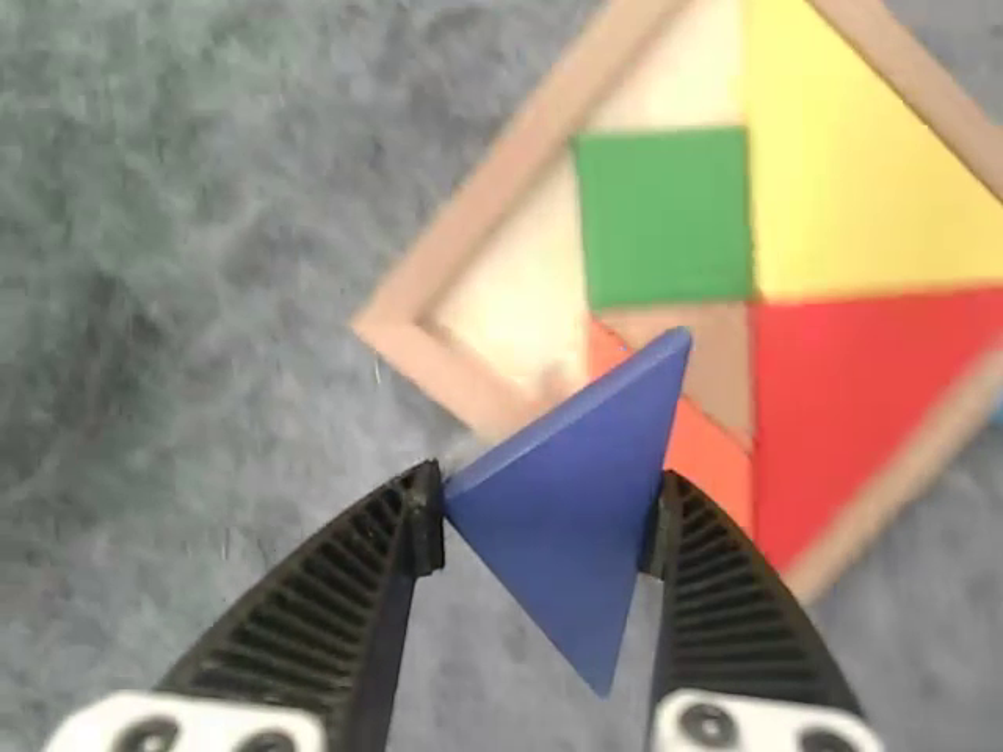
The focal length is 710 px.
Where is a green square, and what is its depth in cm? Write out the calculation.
Position in the image: (663, 196)
Endpoints: (660, 133), (669, 303)
Span in the image = √((669 - 660)² + (303 - 133)²) = 170 px
Real span ≈ 3.8 cm
Depth = focal length × real span / span in the image = 710 × 3.8 / 170 = 15.9 cm
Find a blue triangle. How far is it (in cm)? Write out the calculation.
Position in the image: (552, 508)
Endpoints: (464, 469), (645, 513)
Span in the image = √((645 - 464)² + (513 - 469)²) = 186 px
Real span ≈ 3.3 cm
Depth = focal length × real span / span in the image = 710 × 3.3 / 186 = 12.6 cm
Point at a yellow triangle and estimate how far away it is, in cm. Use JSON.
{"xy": [865, 207], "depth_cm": 16.0}
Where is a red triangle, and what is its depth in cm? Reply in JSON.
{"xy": [851, 375], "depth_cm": 16.4}
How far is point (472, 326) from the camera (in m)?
0.166
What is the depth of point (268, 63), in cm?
15.3
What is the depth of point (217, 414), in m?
0.167
